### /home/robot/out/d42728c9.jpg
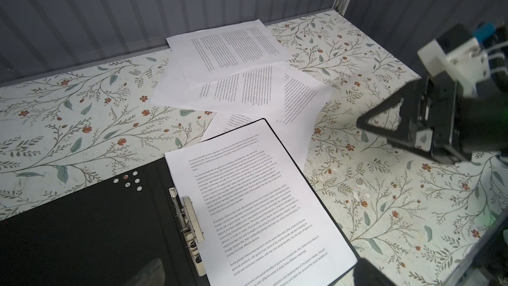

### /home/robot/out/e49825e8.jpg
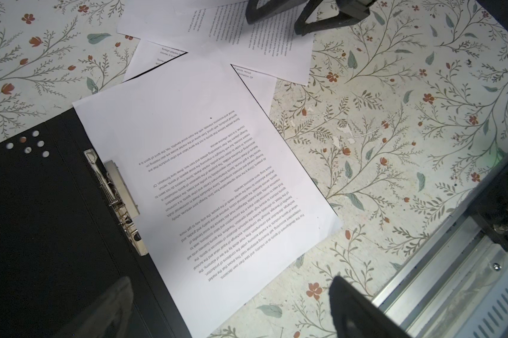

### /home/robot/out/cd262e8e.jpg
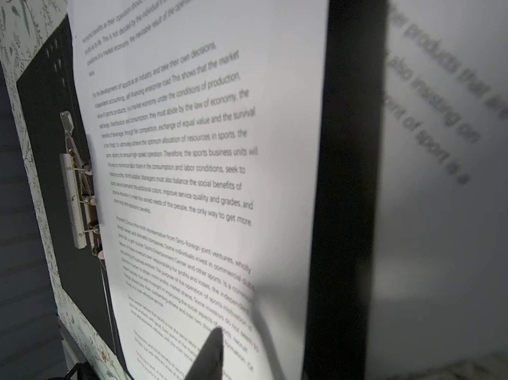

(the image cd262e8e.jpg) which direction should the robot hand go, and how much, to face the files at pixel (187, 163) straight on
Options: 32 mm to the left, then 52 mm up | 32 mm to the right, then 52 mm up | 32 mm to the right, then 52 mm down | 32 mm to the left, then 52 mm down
32 mm to the left, then 52 mm up
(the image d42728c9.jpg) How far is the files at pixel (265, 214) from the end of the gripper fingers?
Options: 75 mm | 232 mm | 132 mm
232 mm
